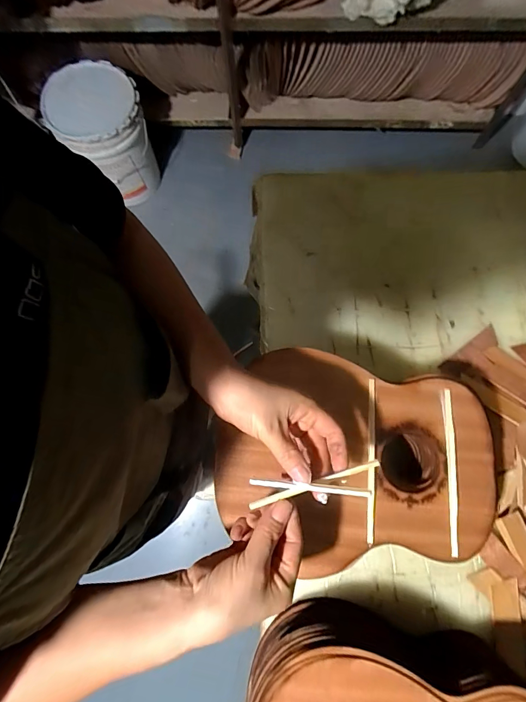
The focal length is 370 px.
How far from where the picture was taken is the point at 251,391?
33.8 centimetres

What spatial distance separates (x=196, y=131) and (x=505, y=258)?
1456mm

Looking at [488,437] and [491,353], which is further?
[491,353]

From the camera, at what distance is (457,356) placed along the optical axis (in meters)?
0.559

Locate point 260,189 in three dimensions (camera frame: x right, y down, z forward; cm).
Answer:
(-0.6, -28.4, 65.1)

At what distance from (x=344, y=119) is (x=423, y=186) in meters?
1.083

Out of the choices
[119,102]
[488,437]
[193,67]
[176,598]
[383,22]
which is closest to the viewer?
[176,598]

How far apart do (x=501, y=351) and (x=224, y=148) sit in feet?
4.876

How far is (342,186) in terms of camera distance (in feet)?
2.066

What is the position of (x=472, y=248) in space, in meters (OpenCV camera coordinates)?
(0.332, -0.163, 0.593)

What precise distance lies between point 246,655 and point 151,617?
1224mm

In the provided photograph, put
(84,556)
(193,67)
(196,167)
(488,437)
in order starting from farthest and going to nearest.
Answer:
(196,167) > (193,67) > (488,437) > (84,556)

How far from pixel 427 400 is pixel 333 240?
0.302 m

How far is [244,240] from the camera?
1608mm

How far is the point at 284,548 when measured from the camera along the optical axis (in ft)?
1.073

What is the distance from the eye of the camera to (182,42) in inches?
53.95

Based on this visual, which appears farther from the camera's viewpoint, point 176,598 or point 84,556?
point 176,598

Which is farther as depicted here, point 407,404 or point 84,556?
point 407,404

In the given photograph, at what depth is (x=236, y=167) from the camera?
5.355 ft

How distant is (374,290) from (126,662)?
1.733ft

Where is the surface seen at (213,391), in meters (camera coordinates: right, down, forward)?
(-0.046, 0.037, 0.348)

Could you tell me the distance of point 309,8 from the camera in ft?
3.516

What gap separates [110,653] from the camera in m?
0.294
